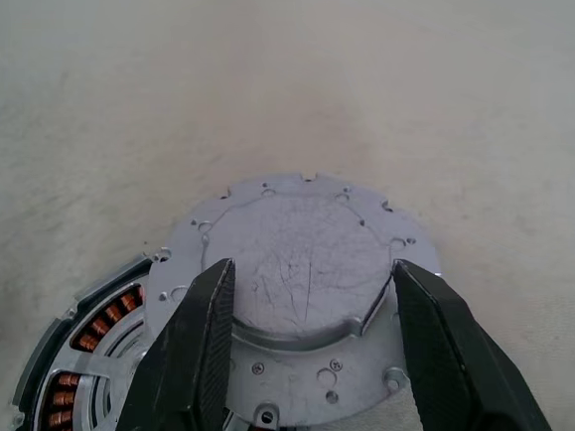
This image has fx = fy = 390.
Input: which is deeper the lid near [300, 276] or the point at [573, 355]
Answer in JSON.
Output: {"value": "point at [573, 355]"}
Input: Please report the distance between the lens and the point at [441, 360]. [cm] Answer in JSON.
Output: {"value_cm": 7.2}
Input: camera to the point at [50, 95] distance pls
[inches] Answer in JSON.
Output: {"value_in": 11.0}
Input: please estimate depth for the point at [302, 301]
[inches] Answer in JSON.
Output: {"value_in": 3.8}
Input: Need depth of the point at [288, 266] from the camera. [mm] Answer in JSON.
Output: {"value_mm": 104}
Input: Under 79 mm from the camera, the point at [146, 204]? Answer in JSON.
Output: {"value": false}
